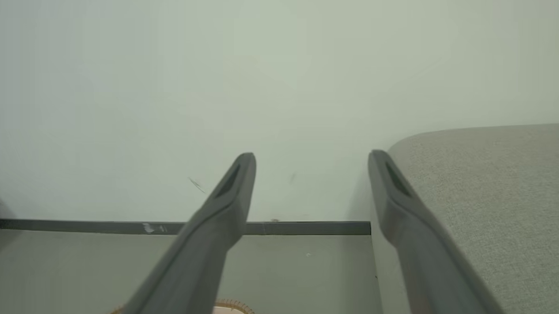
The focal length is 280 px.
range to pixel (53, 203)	867 mm
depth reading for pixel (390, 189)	80 mm
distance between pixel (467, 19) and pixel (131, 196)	846 mm
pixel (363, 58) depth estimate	491 mm
